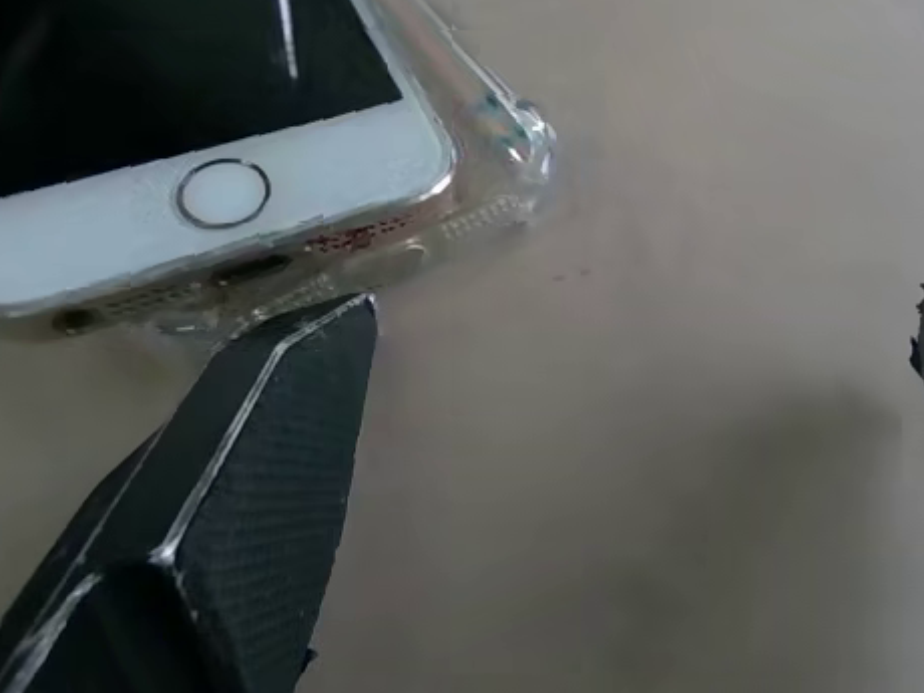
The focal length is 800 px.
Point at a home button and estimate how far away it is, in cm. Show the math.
Pixel: (221, 193)
Opposite edges: (175, 193), (270, 193)
Apparent size = 270 - 175 = 95 px
Real size ~ 1.2 cm
Depth = focal length * real size / apparent size = 800 * 1.2 / 95 = 10.1 cm
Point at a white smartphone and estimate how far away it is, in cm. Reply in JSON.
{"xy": [101, 155], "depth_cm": 10.4}
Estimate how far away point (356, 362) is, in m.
0.089
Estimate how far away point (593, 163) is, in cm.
12.7
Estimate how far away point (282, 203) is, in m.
0.103
